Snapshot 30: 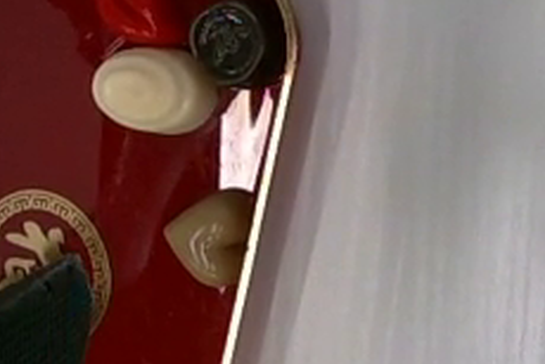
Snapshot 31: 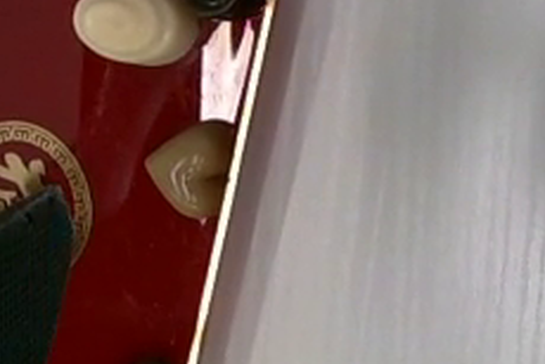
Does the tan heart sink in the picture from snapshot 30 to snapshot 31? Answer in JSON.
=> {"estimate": "no"}
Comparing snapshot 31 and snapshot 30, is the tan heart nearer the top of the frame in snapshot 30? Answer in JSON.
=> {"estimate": "no"}
